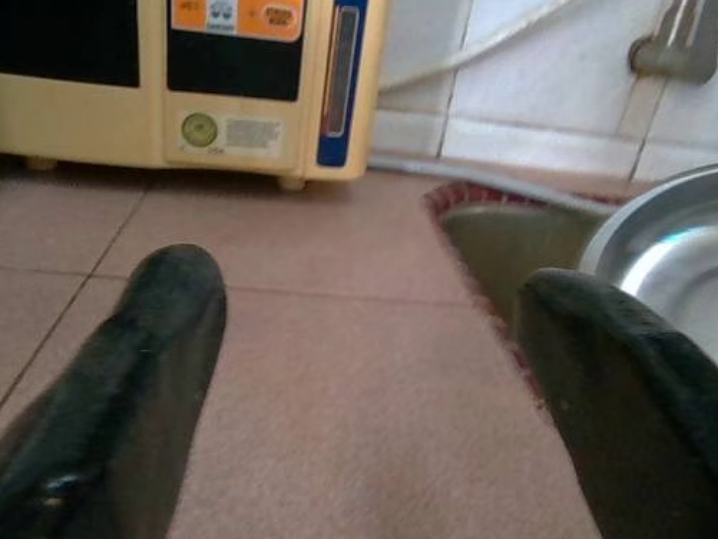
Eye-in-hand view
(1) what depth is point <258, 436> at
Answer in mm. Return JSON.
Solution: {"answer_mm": 183}
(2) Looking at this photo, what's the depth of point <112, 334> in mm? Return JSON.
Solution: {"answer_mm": 71}
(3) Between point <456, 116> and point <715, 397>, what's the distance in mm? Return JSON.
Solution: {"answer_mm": 476}
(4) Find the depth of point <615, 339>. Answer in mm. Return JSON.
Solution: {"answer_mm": 76}
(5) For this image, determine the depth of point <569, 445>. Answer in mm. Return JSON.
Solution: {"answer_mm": 89}
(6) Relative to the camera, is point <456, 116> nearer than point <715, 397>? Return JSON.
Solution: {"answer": false}
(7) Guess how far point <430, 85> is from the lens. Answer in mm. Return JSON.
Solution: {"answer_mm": 499}
